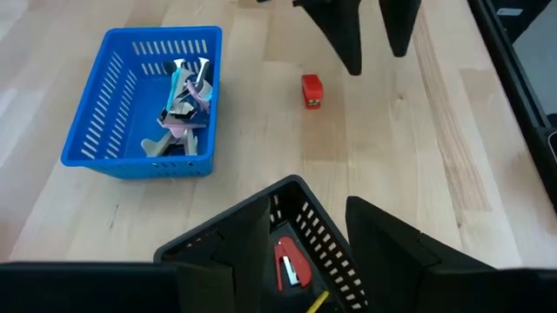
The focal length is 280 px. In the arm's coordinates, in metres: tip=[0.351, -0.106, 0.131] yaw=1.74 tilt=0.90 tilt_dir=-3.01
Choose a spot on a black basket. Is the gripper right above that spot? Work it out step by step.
Black basket: pixel (300, 221)
Spot straight below the gripper: (287, 270)
Gap right in the image ≈ 0.010 m
Gap up in the image ≈ 0.037 m
Image right, in the arm's axes = (cos(yaw), sin(yaw)) = (cos(1.74), sin(1.74)) = (-0.168, 0.986)
Image up, in the arm's axes = (-sin(yaw), cos(yaw)) = (-0.986, -0.168)
Move = gap right * image right + gap up * image up = 0.010 * (-0.168, 0.986) + 0.037 * (-0.986, -0.168) = (-0.038, 0.004) m
New position = tip + move = (0.351, -0.106) + (-0.038, 0.004) = (0.313, -0.102) m
Distance to move = sqrt((-0.038)^2 + 0.004^2) = 0.038 m
Lined up (within 0.02 m)? 0.038 >= 0.02, so no
